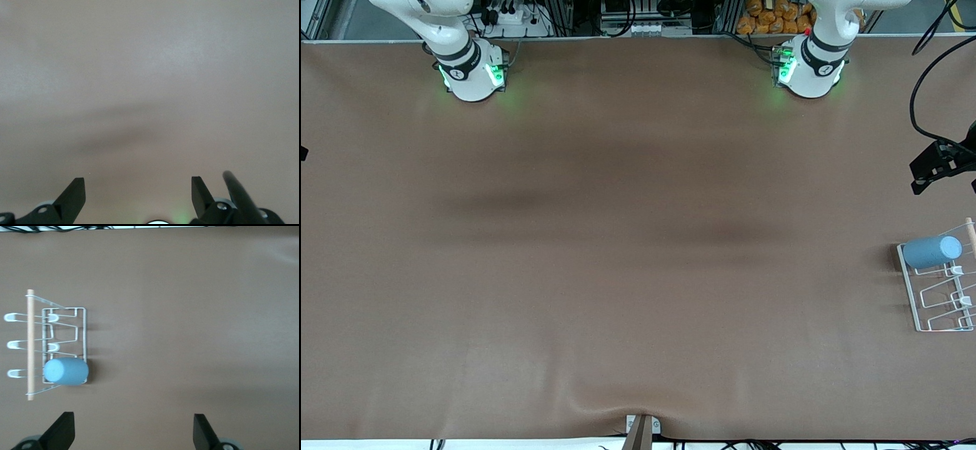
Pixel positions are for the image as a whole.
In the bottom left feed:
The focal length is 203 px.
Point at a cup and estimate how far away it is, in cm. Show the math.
Position in the image: (66, 371)
Endpoints: (66, 357), (66, 385)
Size in the image = 385 - 357 = 28 px
Physical size ≈ 6.8 cm
Distance = focal length · physical size / size in the image = 203 · 6.8 / 28 = 49.3 cm
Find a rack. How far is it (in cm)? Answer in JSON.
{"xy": [84, 333], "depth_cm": 61.6}
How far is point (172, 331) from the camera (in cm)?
60.0
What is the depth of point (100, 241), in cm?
61.4
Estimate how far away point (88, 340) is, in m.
0.616
